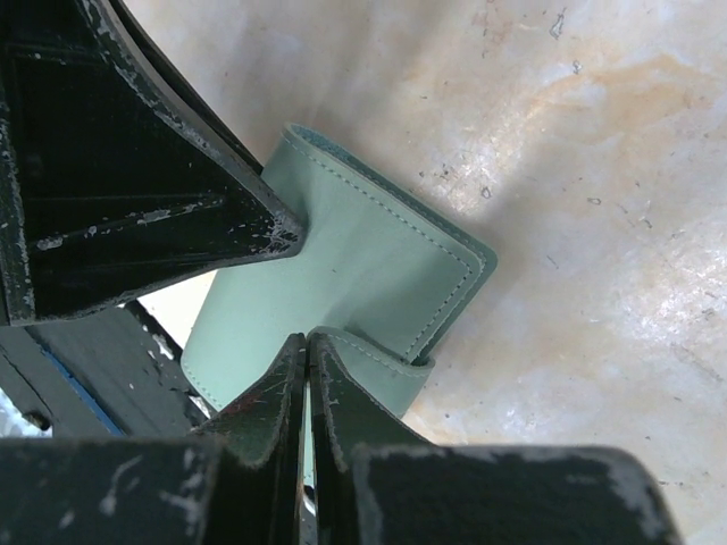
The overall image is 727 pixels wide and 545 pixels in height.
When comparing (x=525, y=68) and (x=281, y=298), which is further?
(x=281, y=298)

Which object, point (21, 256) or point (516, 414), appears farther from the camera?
point (516, 414)

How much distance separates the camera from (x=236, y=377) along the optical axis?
0.18 meters

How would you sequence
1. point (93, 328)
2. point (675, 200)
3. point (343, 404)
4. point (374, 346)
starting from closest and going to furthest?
point (343, 404) → point (675, 200) → point (374, 346) → point (93, 328)

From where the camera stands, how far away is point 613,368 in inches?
5.80

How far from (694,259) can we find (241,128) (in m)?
0.14

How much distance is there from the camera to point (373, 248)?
0.490ft

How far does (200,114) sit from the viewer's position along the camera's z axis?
0.456ft

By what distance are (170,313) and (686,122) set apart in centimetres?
19.0

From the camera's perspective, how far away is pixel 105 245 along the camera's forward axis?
11.5cm

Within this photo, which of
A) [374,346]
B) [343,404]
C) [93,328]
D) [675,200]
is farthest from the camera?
[93,328]

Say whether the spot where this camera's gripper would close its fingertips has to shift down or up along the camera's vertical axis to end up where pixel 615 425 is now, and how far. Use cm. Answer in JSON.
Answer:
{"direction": "down", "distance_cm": 2.4}

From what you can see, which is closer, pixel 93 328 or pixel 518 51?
pixel 518 51

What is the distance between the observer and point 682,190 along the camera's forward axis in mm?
131

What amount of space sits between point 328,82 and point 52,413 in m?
0.22

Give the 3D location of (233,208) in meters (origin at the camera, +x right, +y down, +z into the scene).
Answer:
(-0.035, -0.017, 0.131)

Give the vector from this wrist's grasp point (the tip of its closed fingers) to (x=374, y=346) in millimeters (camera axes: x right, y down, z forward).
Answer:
(19, 2, 7)

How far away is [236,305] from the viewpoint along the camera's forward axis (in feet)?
0.57

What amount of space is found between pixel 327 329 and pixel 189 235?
0.177ft

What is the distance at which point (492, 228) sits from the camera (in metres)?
0.15

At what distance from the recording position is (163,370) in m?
0.22

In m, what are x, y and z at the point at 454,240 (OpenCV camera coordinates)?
(0.025, -0.009, 0.141)

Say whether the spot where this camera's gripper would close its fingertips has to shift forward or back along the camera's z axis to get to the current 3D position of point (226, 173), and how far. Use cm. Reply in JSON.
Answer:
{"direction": "back", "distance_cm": 2.6}

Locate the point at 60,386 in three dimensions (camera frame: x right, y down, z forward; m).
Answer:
(-0.155, 0.059, 0.238)

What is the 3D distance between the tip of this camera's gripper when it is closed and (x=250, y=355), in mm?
37

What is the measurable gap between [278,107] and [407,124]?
46 mm

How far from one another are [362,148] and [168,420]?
6.10 inches
